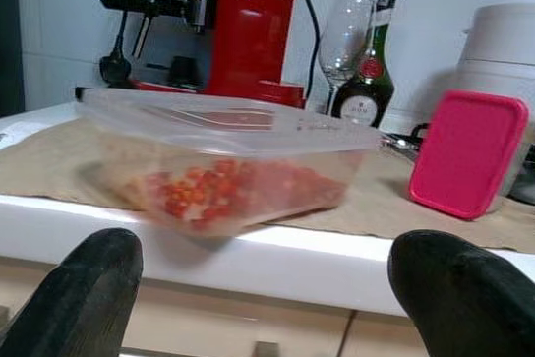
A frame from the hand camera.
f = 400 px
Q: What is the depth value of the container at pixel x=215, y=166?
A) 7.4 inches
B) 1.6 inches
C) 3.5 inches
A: A
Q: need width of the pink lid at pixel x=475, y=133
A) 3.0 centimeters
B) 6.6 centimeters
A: B
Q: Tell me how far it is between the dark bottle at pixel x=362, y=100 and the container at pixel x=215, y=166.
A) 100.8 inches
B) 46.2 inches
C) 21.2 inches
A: C
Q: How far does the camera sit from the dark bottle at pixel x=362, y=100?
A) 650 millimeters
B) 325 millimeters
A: A
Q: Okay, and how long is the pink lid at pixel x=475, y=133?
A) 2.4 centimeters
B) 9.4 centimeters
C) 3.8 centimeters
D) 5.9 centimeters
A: B
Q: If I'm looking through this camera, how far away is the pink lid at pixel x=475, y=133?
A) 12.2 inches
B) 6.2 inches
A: A
